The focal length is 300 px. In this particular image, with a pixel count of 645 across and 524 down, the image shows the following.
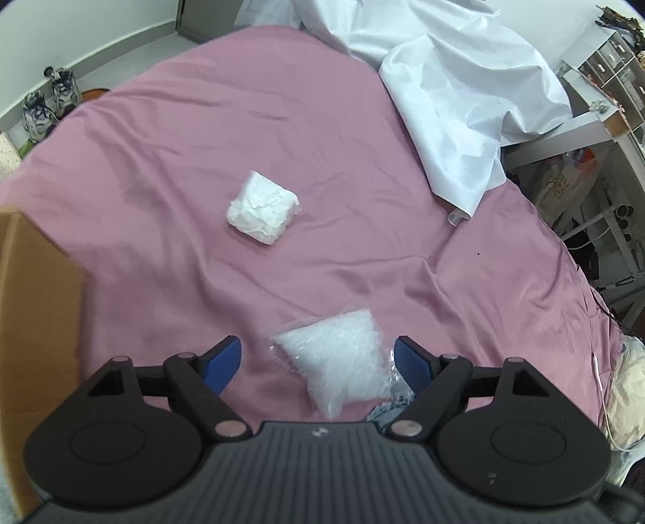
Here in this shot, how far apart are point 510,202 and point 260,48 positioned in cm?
38.8

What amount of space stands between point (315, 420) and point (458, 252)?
0.648 ft

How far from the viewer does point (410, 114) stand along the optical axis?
1.031 ft

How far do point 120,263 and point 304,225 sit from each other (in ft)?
0.456

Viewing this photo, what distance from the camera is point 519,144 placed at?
1.502 ft

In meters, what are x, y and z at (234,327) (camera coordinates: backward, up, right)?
(-0.179, -0.036, -0.052)

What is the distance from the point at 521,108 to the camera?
0.375 m

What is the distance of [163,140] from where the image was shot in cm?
21.6

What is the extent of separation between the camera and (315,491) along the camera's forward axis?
4.2 centimetres

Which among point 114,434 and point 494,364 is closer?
point 114,434

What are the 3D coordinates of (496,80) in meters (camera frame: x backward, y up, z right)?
(-0.365, 0.319, 0.298)

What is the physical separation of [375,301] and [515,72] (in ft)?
1.542

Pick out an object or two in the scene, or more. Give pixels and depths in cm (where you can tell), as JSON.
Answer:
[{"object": "crumpled white sheet", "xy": [443, 81], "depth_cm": 39.0}, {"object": "pink bedsheet", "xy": [363, 141], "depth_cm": 28.8}, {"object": "cardboard box", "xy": [36, 302]}]

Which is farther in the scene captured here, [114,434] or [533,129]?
[533,129]

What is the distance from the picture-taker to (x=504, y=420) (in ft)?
0.181

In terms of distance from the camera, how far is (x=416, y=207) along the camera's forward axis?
27.7 centimetres

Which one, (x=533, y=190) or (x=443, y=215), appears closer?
(x=443, y=215)

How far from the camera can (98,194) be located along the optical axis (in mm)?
178
